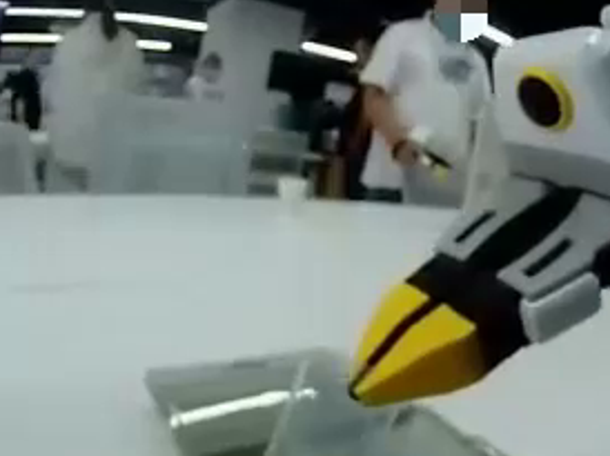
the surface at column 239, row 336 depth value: 469 mm
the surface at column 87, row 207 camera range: 960 mm
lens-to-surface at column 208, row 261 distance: 702 mm
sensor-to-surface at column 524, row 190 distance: 198 mm
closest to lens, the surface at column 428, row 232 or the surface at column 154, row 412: The surface at column 154, row 412
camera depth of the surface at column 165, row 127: 1251 mm
